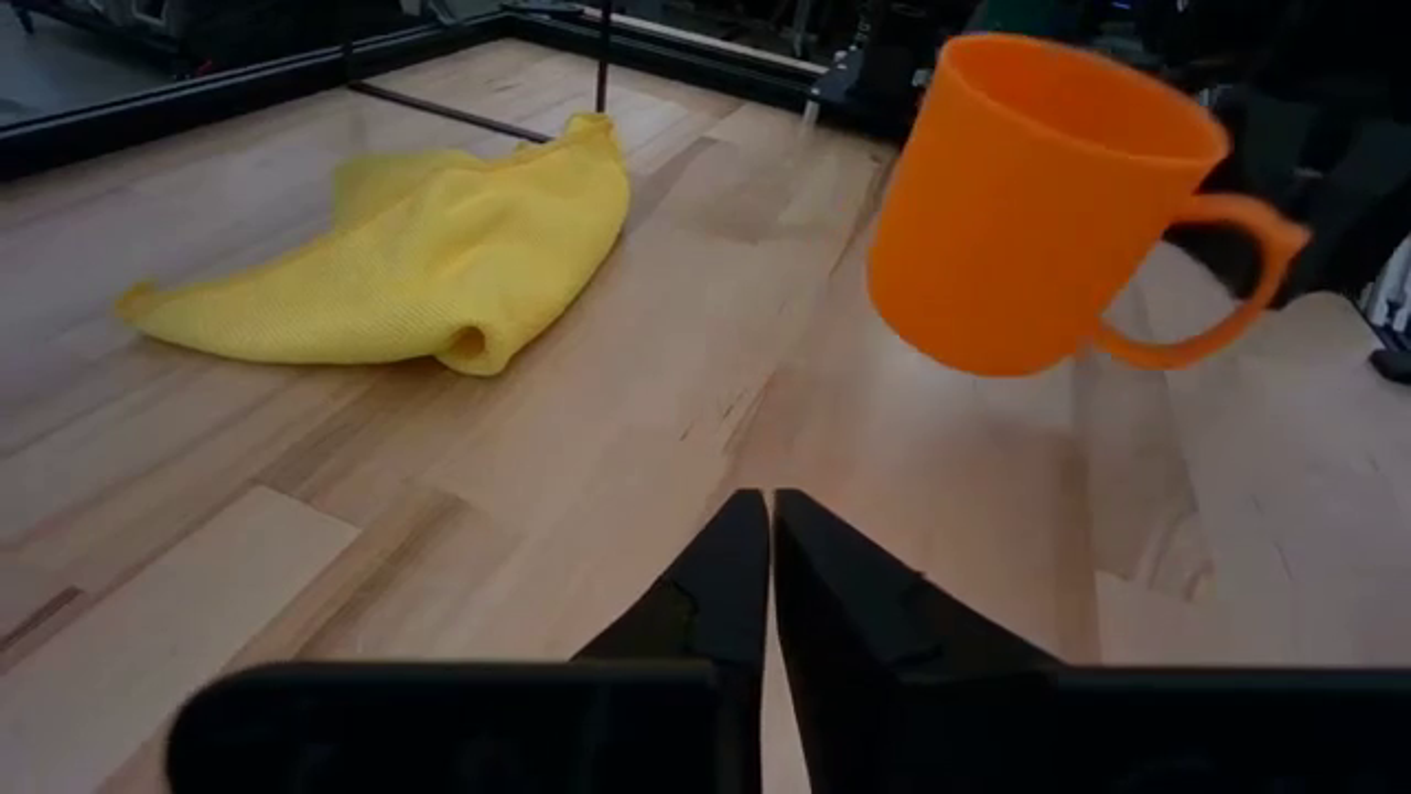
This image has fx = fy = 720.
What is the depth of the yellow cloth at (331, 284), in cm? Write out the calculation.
Real size ≈ 21.6 cm
Endpoints: (131, 323), (620, 228)
Apparent size = √((620 − 131)² + (323 − 228)²) = 498 px
Depth = focal length × real size / apparent size = 720 × 21.6 / 498 = 31.2 cm
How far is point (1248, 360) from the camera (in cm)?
41.0
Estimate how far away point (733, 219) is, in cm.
44.7
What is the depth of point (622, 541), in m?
0.241
